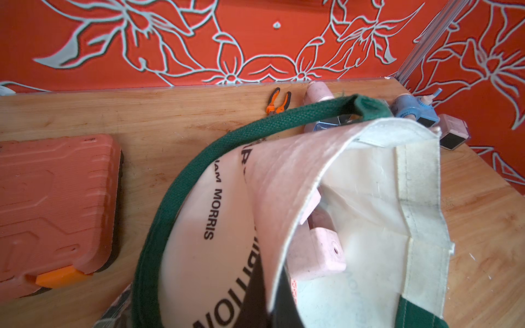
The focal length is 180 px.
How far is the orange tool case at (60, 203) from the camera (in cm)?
23.0
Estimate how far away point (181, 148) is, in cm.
36.9
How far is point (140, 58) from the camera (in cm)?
42.1
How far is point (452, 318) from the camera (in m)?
0.279
